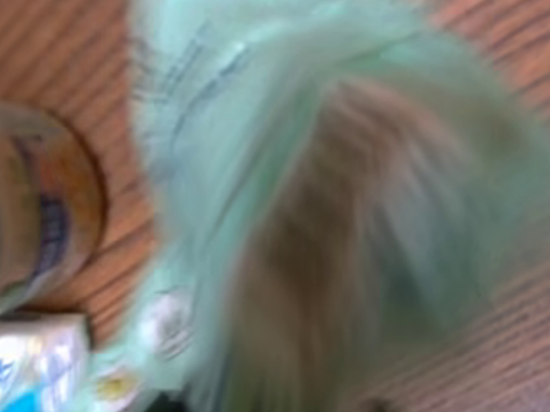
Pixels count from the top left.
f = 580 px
1. How far into the scene is point 313,280, counting from the camera? Report lengths in inches. Digits only.
6.7
2. Estimate depth: point 382,94. Report lengths in inches. Digits only.
6.6
3. If you stretched a string from point 25,294 straight to point 545,138, how long would it be? Report lengths in inches. Digits only.
6.1
4. Give me the range from the camera to point 545,138. Report lengths in inches. Digits only.
6.6
